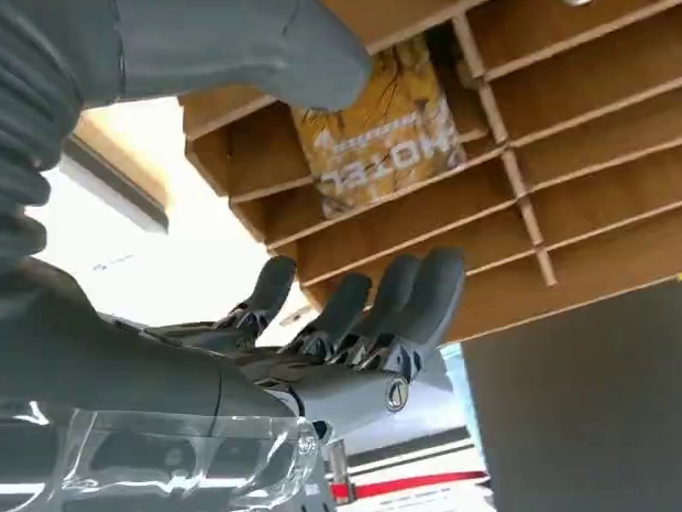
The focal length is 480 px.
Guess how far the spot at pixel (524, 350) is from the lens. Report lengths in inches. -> ~11.5 inches
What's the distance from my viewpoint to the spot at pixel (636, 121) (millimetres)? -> ~167 millimetres
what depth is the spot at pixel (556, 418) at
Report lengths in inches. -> ~10.3 inches
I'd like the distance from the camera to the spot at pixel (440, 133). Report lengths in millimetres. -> ~158 millimetres
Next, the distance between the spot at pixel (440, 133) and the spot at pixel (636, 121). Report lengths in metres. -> ~0.075 metres
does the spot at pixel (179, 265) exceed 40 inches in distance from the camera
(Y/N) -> N
